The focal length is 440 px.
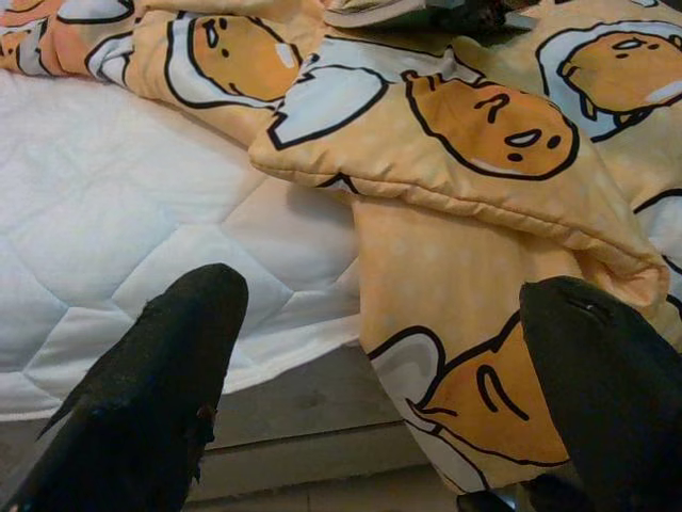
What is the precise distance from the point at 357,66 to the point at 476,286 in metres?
0.23

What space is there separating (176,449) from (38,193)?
0.44 m

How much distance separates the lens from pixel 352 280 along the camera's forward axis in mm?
369

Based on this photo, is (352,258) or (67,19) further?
(67,19)

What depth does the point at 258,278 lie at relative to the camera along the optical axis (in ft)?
1.21

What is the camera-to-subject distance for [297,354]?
389 millimetres

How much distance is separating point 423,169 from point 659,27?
38.3 centimetres

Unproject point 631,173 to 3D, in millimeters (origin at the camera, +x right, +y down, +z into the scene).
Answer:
(240, -70, 361)

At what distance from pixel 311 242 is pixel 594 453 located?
0.31m

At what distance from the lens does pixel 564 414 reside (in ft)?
0.26

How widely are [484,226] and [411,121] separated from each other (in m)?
0.10

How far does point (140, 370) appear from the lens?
62 millimetres

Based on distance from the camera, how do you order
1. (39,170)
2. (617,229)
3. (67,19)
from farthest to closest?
(67,19)
(39,170)
(617,229)

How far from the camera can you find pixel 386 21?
1.475 ft

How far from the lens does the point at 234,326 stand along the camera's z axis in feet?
0.32

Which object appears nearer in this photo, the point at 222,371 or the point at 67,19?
the point at 222,371

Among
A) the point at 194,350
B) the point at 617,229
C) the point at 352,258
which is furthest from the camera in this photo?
the point at 352,258

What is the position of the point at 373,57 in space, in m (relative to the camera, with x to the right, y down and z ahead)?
(0.027, -0.187, 0.406)

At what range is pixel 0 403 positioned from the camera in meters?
0.39

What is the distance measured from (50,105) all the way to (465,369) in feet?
1.79

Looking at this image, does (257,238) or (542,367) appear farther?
(257,238)

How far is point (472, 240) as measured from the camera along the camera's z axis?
316 mm

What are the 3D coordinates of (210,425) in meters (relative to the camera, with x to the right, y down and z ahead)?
(-0.025, 0.031, 0.081)
